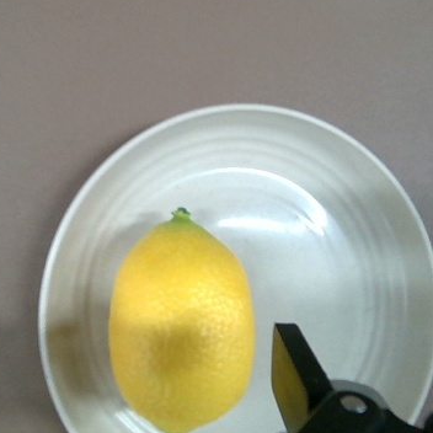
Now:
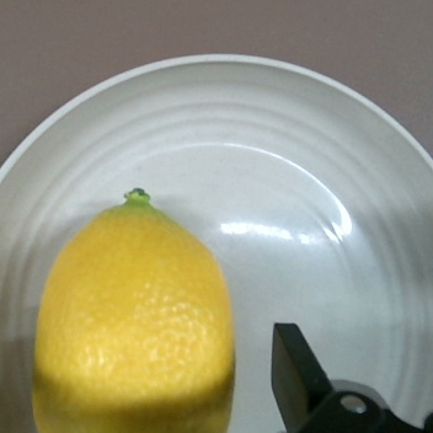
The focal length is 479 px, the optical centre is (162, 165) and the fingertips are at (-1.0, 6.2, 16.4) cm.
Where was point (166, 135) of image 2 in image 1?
[198, 162]
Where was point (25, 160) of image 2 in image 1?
[95, 185]
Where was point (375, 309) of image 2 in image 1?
[349, 283]
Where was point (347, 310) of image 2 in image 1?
[328, 285]
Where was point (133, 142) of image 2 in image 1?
[173, 167]
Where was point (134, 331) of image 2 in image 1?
[191, 315]
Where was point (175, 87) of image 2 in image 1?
[208, 127]
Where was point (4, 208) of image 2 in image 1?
[78, 220]
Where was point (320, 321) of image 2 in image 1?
[308, 295]
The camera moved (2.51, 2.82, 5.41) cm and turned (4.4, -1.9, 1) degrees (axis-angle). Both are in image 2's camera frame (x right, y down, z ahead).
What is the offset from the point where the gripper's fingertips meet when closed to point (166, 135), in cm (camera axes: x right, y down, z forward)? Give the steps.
Same point in image 1: (198, 162)
Lens distortion: small
Without the rotation = (198, 162) rotated by (-4.4, 1.9, -1) degrees = (214, 198)
Shift in y = 198 − 135 = 63 px
Pixels from centre = 198 − 165 = 33 px
Depth = (focal length × move down − pixels from centre × move ahead) ÷ shift = (479 × 2.82 − 33 × 5.41) ÷ 63 = (1350.78 − 178.53) ÷ 63 = 1172.25 ÷ 63 = 18.6 cm
Right of the camera = (x − centre x) × depth ÷ focal length = (166 − 162) × 18.6 ÷ 479 = 0.2 cm
Down from the camera = (y − centre y) × depth ÷ focal length = (135 − 165) × 18.6 ÷ 479 = -1.2 cm
From the fingertips = (right, down, depth) − fingertips = (0.2, -1.2, 18.6) − (-1.0, 6.2, 16.4) = (1.2, -7.4, 2.2) cm
Between the fingers? no
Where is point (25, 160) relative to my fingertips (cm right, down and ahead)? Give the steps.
Same point in image 1: (95, 185)
Lens distortion: small
Without the rotation = (95, 185) rotated by (-4.4, 1.9, -1) degrees = (111, 223)
Shift in x = 111 − 25 = 86 px
Pixels from centre = 111 − 162 = -51 px
Depth = (focal length × move right − pixels from centre × move ahead) ÷ shift = (479 × 2.51 − (-51) × 5.41) ÷ 86 = (1202.29 − (-275.91)) ÷ 86 = 1478.2 ÷ 86 = 17.2 cm
Right of the camera = (x − centre x) × depth ÷ focal length = (25 − 162) × 17.2 ÷ 479 = -4.9 cm
Down from the camera = (y − centre y) × depth ÷ focal length = (160 − 165) × 17.2 ÷ 479 = -0.2 cm
From the fingertips = (right, down, depth) − fingertips = (-4.9, -0.2, 17.2) − (-1.0, 6.2, 16.4) = (-3.9, -6.4, 0.8) cm
Between the fingers? no
